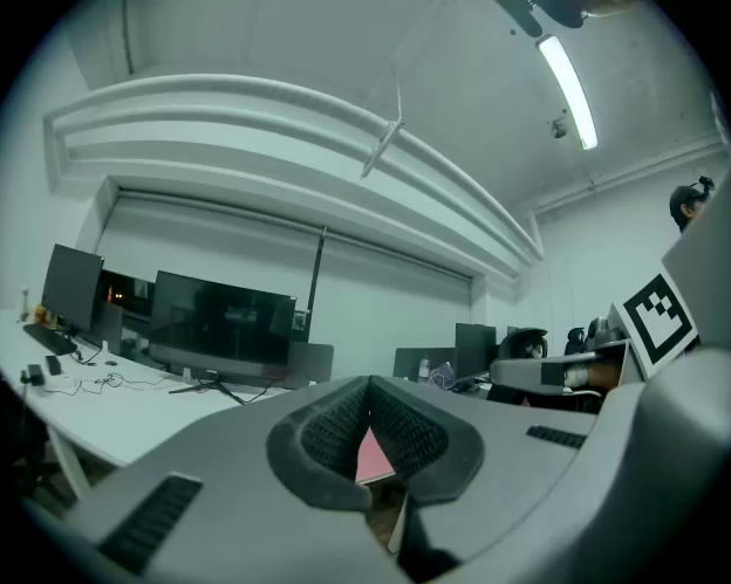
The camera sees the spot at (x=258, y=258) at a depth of 1091 mm.
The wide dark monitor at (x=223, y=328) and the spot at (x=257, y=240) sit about 719 mm from each other.
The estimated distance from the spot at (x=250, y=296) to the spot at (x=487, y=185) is 3015 mm.
